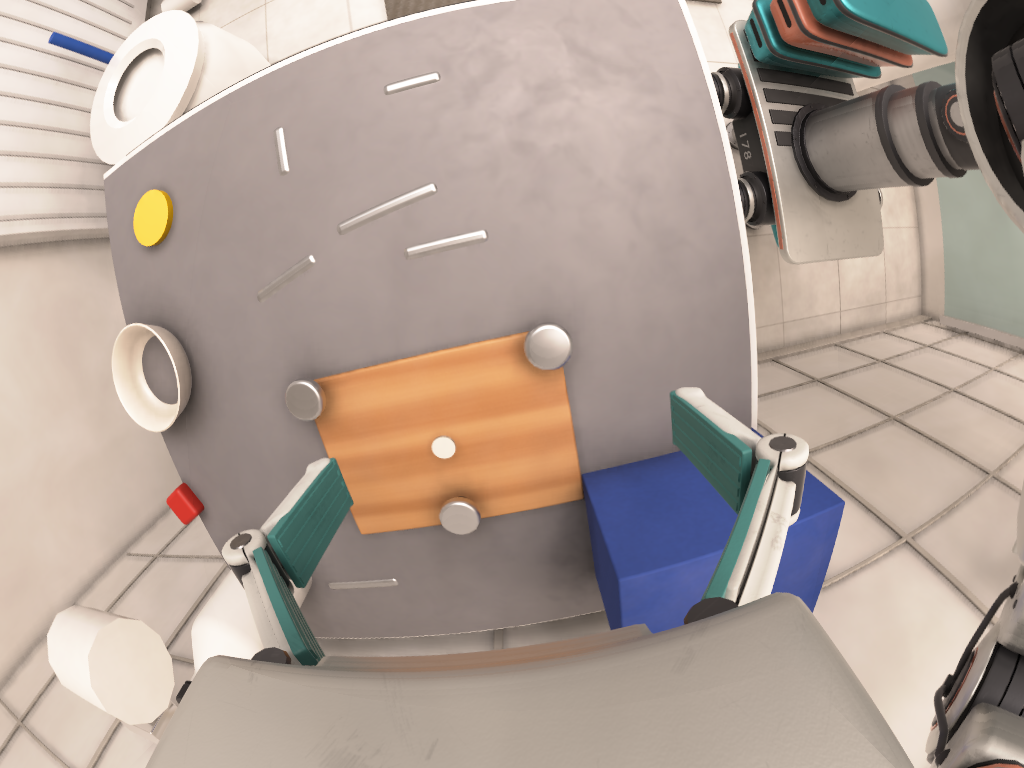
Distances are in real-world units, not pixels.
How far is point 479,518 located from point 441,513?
33 mm

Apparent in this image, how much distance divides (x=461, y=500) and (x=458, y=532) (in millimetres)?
32

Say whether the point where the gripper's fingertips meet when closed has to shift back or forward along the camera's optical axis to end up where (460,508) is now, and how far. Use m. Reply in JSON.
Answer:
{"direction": "forward", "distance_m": 0.166}

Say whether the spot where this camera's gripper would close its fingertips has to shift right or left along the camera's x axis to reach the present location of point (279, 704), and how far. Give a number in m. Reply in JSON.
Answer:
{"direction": "left", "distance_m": 0.028}

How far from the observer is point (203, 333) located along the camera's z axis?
314 mm

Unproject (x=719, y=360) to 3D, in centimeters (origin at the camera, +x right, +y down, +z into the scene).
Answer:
(18.2, -2.1, 33.4)

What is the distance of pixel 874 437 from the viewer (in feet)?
2.057

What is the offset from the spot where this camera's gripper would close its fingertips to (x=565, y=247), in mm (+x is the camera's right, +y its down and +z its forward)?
(45, -133, 135)

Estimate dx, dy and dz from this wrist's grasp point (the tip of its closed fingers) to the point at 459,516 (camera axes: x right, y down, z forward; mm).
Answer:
(-41, 84, 169)

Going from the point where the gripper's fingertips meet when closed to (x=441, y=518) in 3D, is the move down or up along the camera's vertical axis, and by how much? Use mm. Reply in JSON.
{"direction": "down", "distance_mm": 87}

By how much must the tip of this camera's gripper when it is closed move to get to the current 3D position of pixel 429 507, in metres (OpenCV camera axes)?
(-0.071, 0.084, 0.193)

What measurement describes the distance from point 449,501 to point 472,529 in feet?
0.107

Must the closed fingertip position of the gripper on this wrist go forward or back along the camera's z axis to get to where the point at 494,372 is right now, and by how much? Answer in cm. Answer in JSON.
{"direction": "forward", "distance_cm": 15.8}

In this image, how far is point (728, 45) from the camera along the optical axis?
91.6 centimetres

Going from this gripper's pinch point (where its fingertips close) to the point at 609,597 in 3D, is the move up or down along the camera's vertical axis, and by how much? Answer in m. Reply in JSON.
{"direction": "down", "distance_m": 0.141}

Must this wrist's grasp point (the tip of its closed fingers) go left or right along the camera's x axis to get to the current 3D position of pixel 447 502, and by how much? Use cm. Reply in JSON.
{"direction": "left", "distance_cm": 5.1}

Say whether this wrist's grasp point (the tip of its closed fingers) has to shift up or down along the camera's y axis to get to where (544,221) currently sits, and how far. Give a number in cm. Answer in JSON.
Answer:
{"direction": "up", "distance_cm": 15.2}

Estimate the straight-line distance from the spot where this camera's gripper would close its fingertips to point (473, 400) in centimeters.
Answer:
16.7

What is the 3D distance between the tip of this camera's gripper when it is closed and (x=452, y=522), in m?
0.198

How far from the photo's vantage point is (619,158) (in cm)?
28.5
